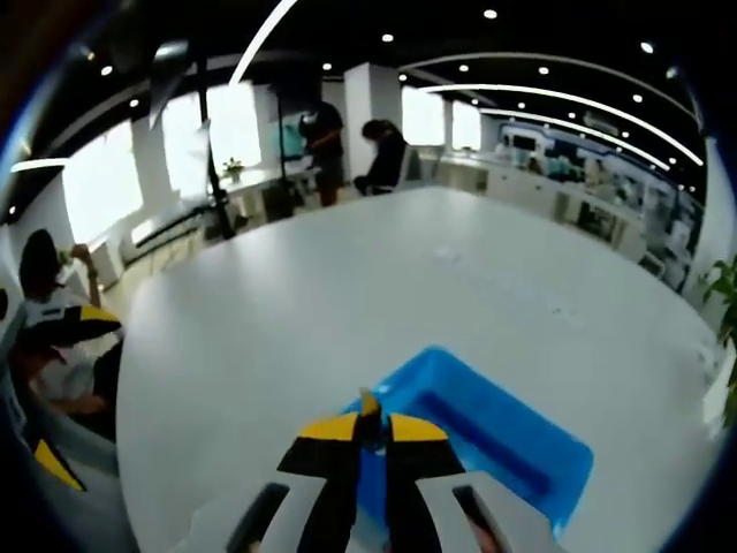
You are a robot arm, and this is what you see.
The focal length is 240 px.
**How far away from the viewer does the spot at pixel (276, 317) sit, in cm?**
30.3 cm.

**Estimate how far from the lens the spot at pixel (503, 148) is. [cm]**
370.8 cm.

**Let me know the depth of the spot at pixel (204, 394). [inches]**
7.8 in.

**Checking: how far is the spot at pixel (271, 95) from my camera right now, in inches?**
47.8 in.

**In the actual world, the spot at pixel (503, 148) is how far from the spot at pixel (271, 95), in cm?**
444.4 cm.

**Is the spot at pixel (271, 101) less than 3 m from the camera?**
Yes.

